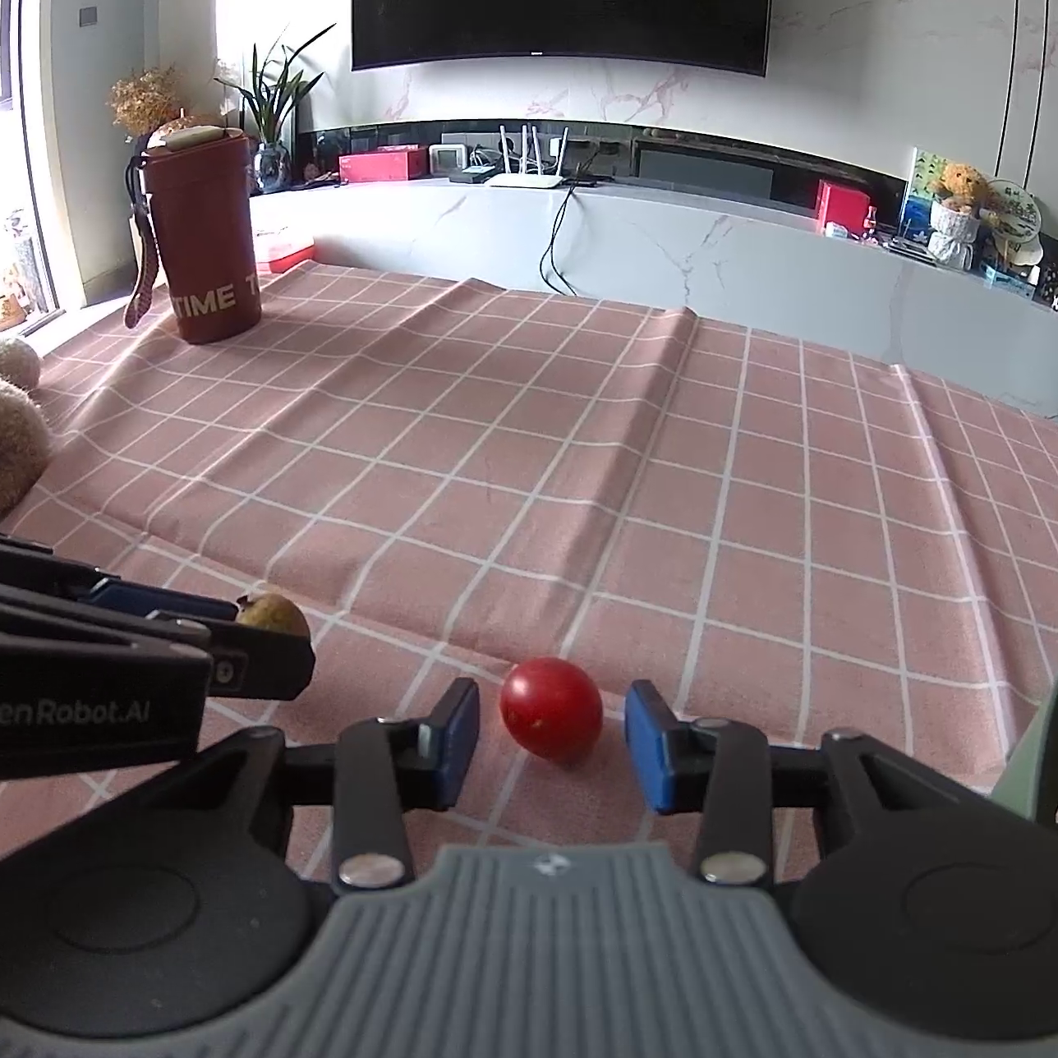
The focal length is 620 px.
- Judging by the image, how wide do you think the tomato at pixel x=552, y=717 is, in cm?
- 2.9 centimetres.
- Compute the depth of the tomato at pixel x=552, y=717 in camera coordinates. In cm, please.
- 15.3 centimetres.
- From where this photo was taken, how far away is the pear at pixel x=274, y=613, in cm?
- 15.7 centimetres.
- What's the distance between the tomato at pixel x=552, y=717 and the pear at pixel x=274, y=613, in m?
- 0.080 metres.
